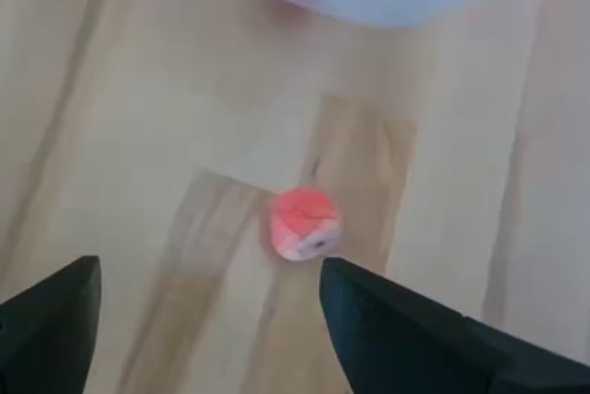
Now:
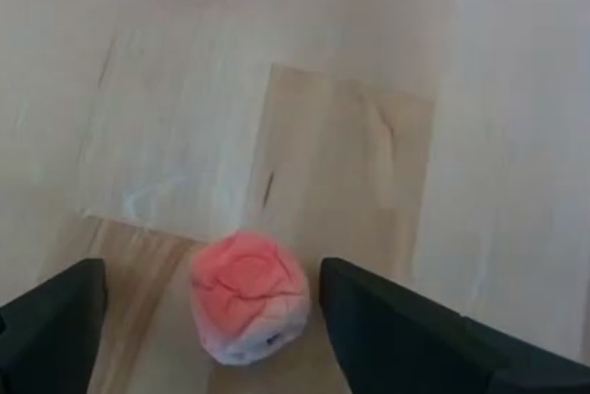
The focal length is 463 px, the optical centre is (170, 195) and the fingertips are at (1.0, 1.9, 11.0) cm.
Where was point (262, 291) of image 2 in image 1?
[318, 214]
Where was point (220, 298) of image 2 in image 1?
[293, 216]
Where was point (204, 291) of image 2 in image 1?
[281, 213]
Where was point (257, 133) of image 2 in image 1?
[311, 132]
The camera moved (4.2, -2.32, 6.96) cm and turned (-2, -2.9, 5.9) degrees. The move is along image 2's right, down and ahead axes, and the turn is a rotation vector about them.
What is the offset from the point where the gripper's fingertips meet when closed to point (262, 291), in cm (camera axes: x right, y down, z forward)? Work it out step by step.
Match in image 1: (318, 214)
Lens distortion: small
Corrected for the turn = (318, 214) rotated by (2, 2.9, -5.9) degrees = (345, 181)
Disparity in y = 181 - 291 = -110 px
Pixels from centre = 181 - 195 = -14 px
Depth = (focal length · move down - pixels from centre · move ahead) / disparity = (463 · (-2.32) - (-14) · 6.96) / (-110) = (-1074.16 - (-97.44)) / (-110) = -976.72 / (-110) = 8.9 cm
Right of the camera = (x - centre x) · depth / focal length = (262 - 170) · 8.9 / 463 = 1.8 cm
Down from the camera = (y - centre y) · depth / focal length = (291 - 195) · 8.9 / 463 = 1.8 cm
From the fingertips = (right, down, depth) - fingertips = (1.8, 1.8, 8.9) - (1.0, 1.9, 11.0) = (0.8, -0.1, -2.1) cm
Would closing now pinch that exact spot? yes
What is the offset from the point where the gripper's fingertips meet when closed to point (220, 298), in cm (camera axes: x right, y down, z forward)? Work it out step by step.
Match in image 1: (293, 216)
Lens distortion: small
Corrected for the turn = (293, 216) rotated by (2, 2.9, -5.9) degrees = (319, 186)
Disparity in y = 186 - 298 = -112 px
Pixels from centre = 186 - 195 = -9 px
Depth = (focal length · move down - pixels from centre · move ahead) / disparity = (463 · (-2.32) - (-9) · 6.96) / (-112) = (-1074.16 - (-62.64)) / (-112) = -1011.52 / (-112) = 9.0 cm
Right of the camera = (x - centre x) · depth / focal length = (220 - 170) · 9.0 / 463 = 1.0 cm
Down from the camera = (y - centre y) · depth / focal length = (298 - 195) · 9.0 / 463 = 2.0 cm
From the fingertips = (right, down, depth) - fingertips = (1.0, 2.0, 9.0) - (1.0, 1.9, 11.0) = (0.0, 0.1, -2.0) cm
Would closing now pinch that exact spot? yes
